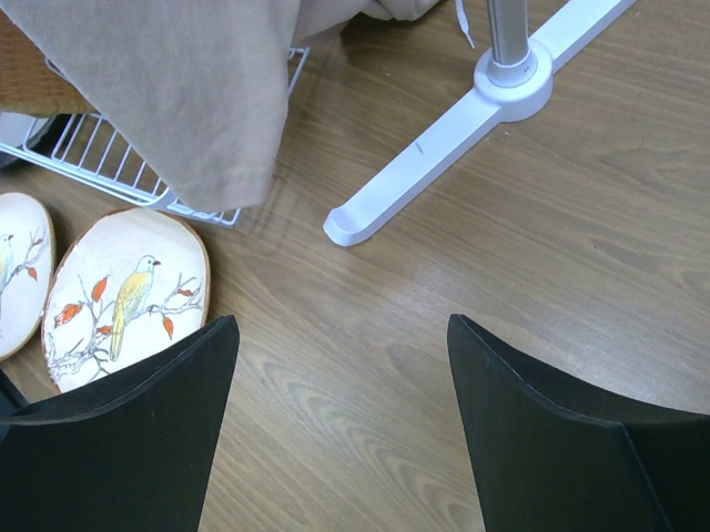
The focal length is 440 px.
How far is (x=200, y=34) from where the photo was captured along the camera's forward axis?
0.203 meters

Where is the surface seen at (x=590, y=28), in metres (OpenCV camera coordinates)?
(0.173, -0.179, 0.320)

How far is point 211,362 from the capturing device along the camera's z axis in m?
0.123

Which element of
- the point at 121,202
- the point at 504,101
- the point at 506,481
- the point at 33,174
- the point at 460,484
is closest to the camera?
the point at 506,481

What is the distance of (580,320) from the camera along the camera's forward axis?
0.973ft

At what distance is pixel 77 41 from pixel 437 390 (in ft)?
0.937

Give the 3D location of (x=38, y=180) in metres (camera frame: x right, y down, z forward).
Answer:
(-0.386, -0.107, 0.520)

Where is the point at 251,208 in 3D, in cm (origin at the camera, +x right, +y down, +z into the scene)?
(-10.0, -5.5, 40.6)

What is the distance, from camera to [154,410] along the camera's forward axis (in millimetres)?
89

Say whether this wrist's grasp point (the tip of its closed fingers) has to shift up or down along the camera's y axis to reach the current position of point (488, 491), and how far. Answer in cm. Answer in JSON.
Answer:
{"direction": "down", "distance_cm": 3.5}

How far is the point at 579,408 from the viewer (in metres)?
0.070

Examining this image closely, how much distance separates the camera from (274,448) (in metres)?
0.349

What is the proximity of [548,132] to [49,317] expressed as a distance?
490 mm

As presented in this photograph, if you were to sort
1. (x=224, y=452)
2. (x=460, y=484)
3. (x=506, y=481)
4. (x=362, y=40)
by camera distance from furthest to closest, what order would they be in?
(x=362, y=40), (x=224, y=452), (x=460, y=484), (x=506, y=481)

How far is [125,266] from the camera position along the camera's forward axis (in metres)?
0.428

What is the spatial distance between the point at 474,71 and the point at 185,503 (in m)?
0.368

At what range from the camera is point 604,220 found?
0.305 meters

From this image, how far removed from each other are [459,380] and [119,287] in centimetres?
39.5

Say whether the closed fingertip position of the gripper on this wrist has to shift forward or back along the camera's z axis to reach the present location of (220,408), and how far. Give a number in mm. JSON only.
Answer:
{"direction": "back", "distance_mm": 18}

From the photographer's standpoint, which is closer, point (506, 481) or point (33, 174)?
point (506, 481)

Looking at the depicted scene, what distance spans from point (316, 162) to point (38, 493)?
35.8cm

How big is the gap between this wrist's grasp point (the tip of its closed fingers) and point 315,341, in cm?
21.4

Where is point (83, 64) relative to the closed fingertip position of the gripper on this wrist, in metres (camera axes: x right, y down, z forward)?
(-0.100, -0.099, 0.018)

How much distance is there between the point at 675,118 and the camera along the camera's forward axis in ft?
0.998

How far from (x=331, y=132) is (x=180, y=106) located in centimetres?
20.5

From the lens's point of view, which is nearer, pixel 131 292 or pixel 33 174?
pixel 131 292
